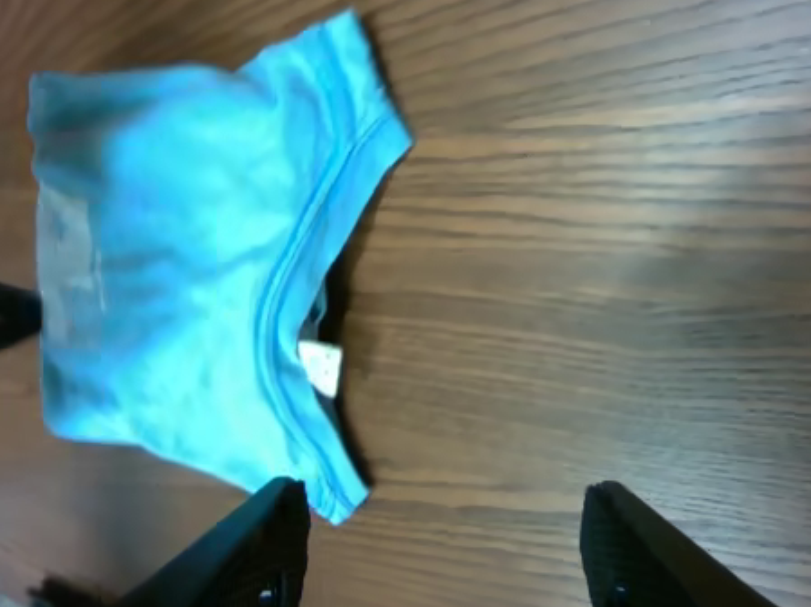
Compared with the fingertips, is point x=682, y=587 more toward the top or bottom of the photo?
Bottom.

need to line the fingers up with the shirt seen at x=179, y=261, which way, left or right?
Left.

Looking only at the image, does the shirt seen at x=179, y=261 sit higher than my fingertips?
Yes.

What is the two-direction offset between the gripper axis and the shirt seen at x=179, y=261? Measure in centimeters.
Left 13.2 cm; down 3.4 cm.

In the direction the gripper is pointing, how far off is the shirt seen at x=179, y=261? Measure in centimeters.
19.8 cm.

